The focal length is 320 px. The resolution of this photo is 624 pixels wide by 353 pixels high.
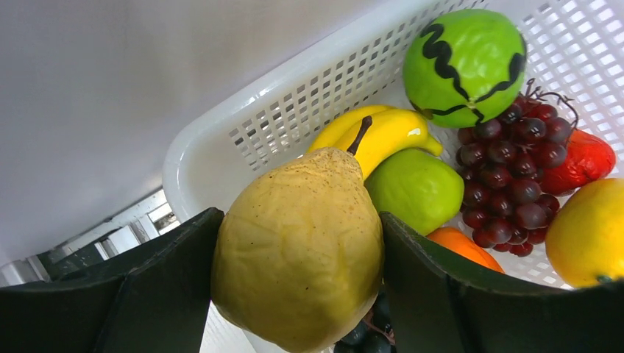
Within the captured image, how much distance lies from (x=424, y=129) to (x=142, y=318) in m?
0.222

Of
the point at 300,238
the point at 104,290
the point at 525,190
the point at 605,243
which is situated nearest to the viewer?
the point at 104,290

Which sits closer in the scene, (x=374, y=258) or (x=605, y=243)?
(x=374, y=258)

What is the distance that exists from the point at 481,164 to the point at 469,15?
0.375ft

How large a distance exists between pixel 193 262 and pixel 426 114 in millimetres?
189

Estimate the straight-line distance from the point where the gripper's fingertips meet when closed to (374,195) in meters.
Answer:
0.107

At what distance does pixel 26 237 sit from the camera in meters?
0.235

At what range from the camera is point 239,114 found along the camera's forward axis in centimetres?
19.0

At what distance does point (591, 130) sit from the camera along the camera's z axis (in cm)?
28.1

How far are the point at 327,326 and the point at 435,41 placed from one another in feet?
0.619

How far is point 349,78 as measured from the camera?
235mm

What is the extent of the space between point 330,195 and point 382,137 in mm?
128

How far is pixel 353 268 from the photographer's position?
0.105 metres

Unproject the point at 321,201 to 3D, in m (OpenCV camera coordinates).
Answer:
(0.004, 0.007, 0.110)

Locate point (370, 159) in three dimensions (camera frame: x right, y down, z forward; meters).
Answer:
(0.043, -0.015, 0.227)

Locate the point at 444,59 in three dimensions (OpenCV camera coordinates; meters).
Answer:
(0.085, -0.077, 0.201)

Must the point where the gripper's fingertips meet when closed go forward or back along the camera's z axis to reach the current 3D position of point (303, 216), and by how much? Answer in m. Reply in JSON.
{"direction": "back", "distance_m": 0.045}

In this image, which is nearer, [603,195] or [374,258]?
[374,258]

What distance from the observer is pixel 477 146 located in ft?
0.843

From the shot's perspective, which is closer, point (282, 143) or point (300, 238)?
point (300, 238)

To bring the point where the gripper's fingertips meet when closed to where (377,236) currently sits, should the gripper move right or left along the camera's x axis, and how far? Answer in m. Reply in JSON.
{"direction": "right", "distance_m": 0.030}

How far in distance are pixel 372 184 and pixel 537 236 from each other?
144 mm

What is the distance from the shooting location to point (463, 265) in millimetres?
83

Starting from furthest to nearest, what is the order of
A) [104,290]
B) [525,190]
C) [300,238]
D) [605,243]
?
[525,190], [605,243], [300,238], [104,290]

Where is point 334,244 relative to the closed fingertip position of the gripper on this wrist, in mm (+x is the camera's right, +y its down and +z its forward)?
(13, 4, -46)

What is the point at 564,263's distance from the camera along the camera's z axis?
0.211 m

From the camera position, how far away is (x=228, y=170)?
22.6cm
